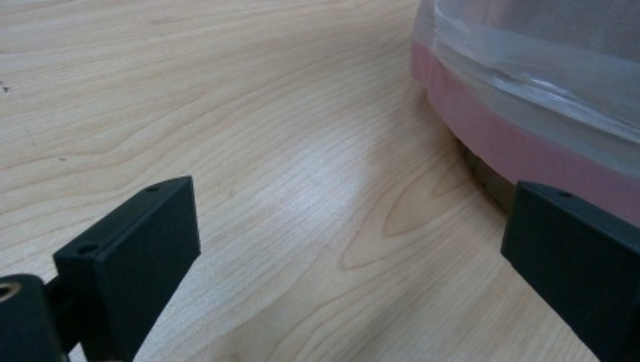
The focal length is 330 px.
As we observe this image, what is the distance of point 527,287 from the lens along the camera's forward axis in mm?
150

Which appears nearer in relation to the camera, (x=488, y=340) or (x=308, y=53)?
(x=488, y=340)

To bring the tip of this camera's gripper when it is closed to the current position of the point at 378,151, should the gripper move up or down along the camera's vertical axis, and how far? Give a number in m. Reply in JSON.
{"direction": "up", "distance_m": 0.025}

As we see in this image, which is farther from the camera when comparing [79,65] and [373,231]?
[79,65]

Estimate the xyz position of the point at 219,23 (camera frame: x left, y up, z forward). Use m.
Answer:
(0.078, 0.122, 0.252)

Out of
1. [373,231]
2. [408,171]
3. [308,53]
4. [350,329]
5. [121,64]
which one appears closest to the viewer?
[350,329]

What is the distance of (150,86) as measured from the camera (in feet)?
0.642

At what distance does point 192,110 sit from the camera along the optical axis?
0.189m

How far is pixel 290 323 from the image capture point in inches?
4.95

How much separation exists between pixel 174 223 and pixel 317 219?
83 millimetres

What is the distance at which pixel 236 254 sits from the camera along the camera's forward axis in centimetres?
14.0

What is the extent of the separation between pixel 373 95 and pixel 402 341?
0.154 metres

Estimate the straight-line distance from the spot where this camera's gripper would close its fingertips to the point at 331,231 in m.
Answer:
0.043

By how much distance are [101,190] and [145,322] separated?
0.104 meters

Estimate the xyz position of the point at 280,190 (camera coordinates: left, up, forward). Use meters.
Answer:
(0.020, -0.005, 0.163)

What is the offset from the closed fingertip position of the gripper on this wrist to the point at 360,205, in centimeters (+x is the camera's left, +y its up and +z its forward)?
(-1.0, -0.5, 5.1)

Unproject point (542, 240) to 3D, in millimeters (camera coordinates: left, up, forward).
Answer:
(-55, -15, 81)

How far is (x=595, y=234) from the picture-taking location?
68 mm

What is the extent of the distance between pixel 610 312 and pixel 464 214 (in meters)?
0.107

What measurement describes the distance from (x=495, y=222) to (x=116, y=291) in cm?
17.0

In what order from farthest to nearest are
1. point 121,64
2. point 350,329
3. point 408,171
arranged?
point 121,64 → point 408,171 → point 350,329

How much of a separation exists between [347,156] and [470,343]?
0.106 meters

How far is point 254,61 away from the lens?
227 millimetres

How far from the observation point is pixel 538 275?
0.273ft

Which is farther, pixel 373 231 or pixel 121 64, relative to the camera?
pixel 121 64

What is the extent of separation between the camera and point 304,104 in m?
0.206

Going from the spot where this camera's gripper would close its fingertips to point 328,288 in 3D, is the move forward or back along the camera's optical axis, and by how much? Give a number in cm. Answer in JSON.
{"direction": "forward", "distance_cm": 2.3}
